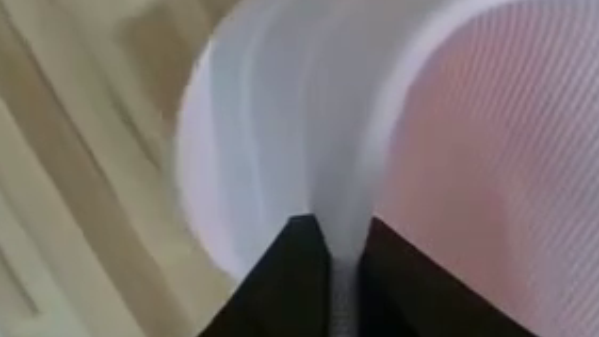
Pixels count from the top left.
(1) Depth to the spot at (56, 154), please.
Solution: 338mm
(2) How far is it from the spot at (435, 109) over to the spot at (502, 161)?
Solution: 20mm
(3) Tell me the distance from the viewpoint to the spot at (431, 284).
Solution: 82mm
(4) What's the straight distance from the spot at (431, 284) over to the spot at (56, 154)?
Solution: 290mm
(5) Estimate how far from the lens the spot at (502, 161) is.
Solution: 166mm
(6) Am I right that the spot at (333, 237) is closer to the camera than the spot at (435, 109), or not? (yes/no)
Solution: yes
(7) depth of the spot at (442, 111)
Solution: 165mm
